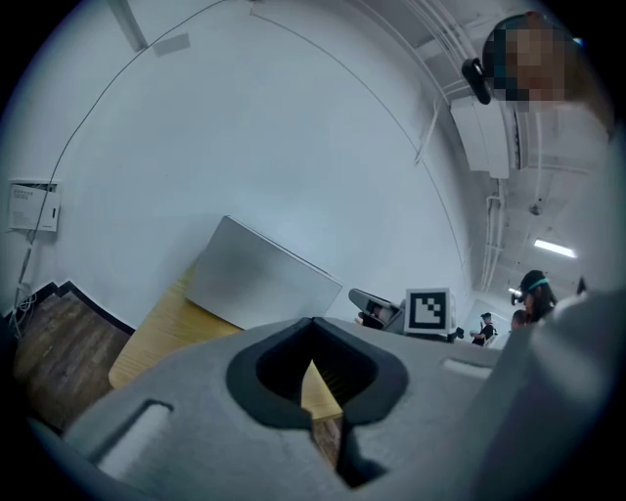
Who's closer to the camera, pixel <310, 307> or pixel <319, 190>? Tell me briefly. Pixel <310, 307> is closer.
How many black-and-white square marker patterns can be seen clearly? There is one clearly visible marker pattern.
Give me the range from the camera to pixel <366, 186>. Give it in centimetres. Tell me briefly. Pixel <366, 186> sits about 85.6 centimetres away.
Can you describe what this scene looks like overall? This is a fisheye view of an indoor room with pale walls, a dark wood-look floor and pipes running along the ceiling. A silver-grey box-like object sits on a light wooden surface, with the grey and black gripper in front. Several people are on the right side, some of them wearing headgear.
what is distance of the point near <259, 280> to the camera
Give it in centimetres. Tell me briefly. 36.6 centimetres from the camera.
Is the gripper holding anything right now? No, nothing appears to be held between its black fingers.
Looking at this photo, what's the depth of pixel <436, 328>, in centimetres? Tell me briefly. About 15.8 centimetres.
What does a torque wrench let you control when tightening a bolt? How much turning force is applied
